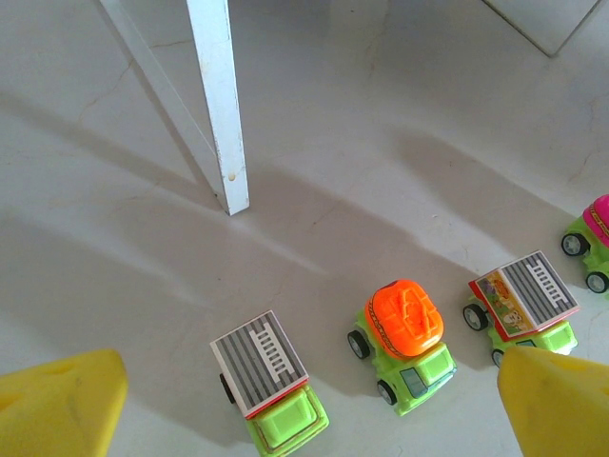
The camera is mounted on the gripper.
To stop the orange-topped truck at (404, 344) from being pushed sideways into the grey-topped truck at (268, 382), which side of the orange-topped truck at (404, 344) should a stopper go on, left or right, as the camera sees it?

left

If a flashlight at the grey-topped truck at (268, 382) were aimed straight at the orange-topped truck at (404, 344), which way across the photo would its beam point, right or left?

right

